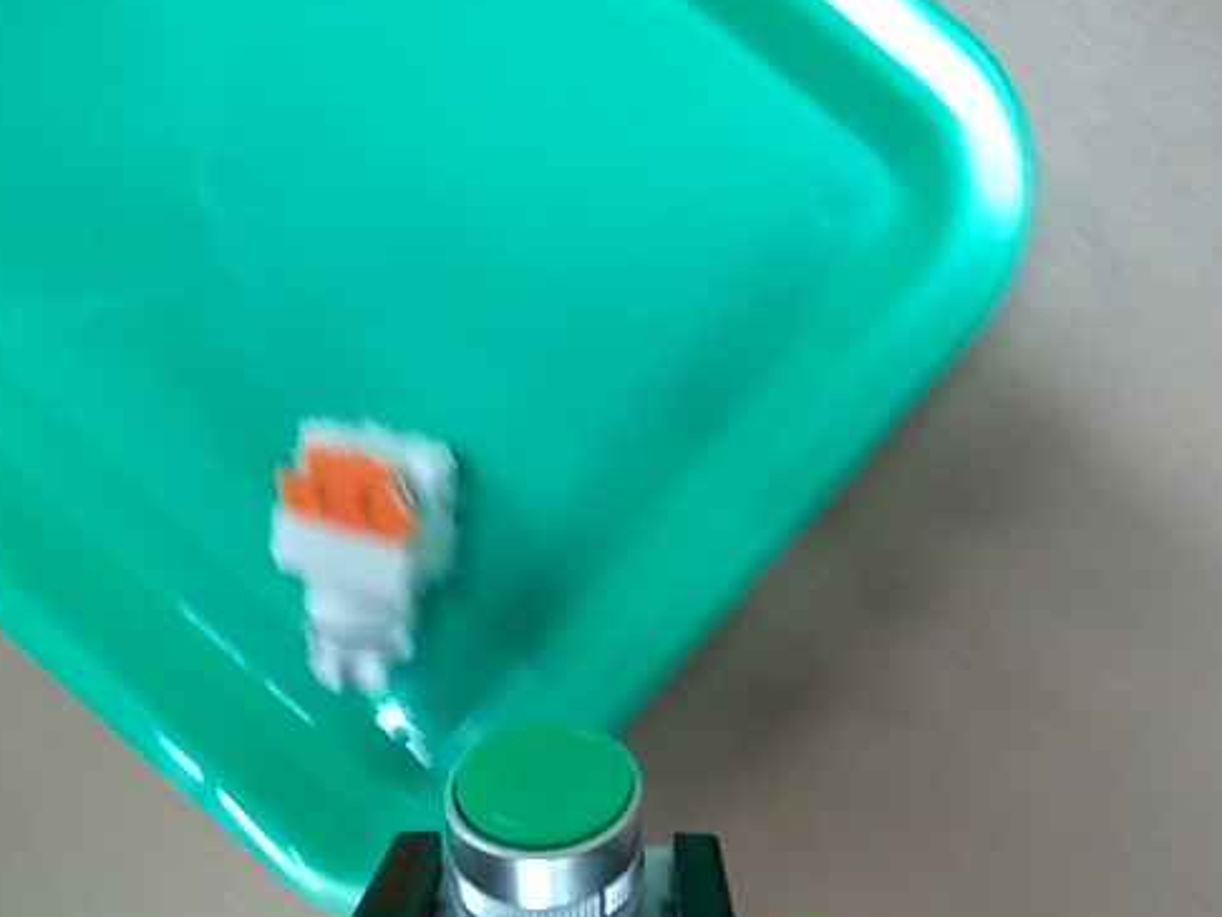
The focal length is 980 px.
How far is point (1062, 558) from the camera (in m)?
0.22
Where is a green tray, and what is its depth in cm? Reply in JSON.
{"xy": [626, 200], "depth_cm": 22.3}
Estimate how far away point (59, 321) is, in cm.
28.1
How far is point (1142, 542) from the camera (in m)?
0.21
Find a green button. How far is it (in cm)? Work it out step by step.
Position in the image: (548, 784)
Opposite edges: (454, 788), (636, 788)
Span in the image = 636 − 454 = 182 px
True span ≈ 2.5 cm
Distance from the camera = focal length × true span ÷ span in the image = 980 × 2.5 ÷ 182 = 13.5 cm
